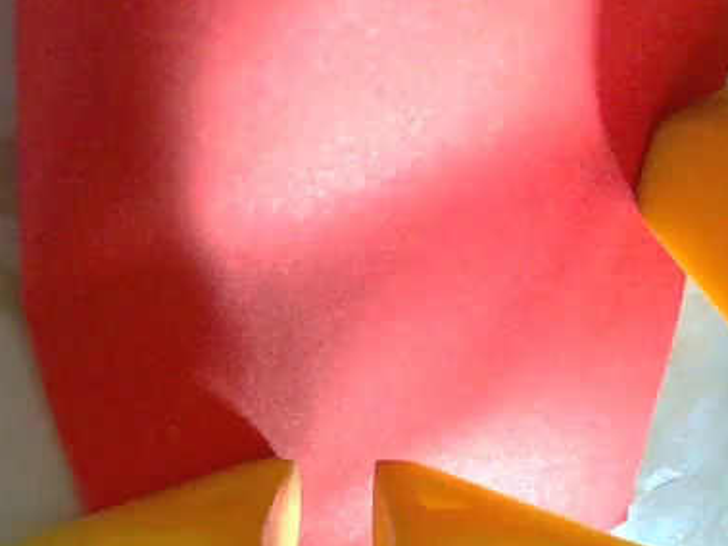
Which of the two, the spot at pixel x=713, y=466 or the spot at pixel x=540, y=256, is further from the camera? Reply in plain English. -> The spot at pixel x=713, y=466 lies farther out.
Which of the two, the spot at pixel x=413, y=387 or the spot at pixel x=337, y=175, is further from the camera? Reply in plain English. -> The spot at pixel x=413, y=387 lies farther out.
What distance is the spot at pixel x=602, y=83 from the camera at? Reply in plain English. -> Its depth is about 0.094 metres.
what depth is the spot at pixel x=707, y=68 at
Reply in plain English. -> Maybe 0.105 metres.
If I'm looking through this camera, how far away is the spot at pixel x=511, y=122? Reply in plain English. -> It's 0.087 metres away.
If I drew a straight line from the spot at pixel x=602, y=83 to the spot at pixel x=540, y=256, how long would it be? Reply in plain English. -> Close to 0.024 metres.
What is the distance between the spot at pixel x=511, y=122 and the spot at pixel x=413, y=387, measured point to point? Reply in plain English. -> Somewhere around 0.036 metres.
